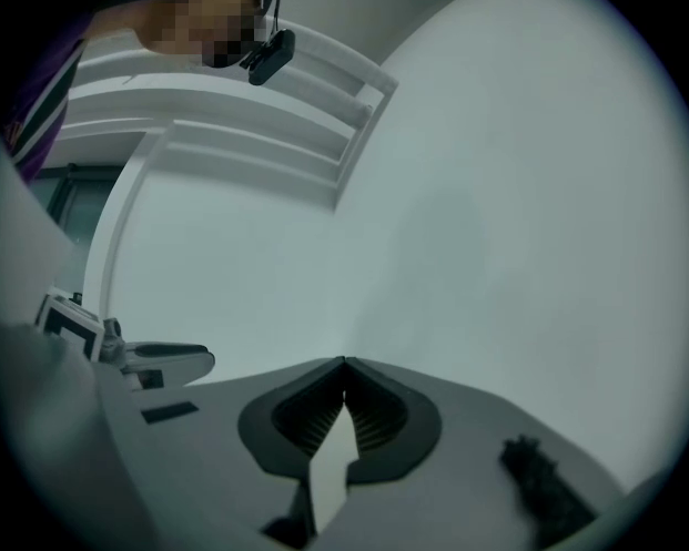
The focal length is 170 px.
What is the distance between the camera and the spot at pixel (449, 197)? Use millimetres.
297 mm from the camera.
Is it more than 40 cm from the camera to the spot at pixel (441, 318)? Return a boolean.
False
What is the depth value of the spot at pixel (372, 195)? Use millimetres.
558 mm, roughly.
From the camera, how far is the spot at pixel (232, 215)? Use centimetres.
The spot at pixel (232, 215) sits about 59.5 cm away.
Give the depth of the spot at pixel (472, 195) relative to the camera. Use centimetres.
Roughly 25.3 cm from the viewpoint.
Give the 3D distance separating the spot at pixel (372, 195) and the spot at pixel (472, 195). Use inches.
That's roughly 14.3 in.
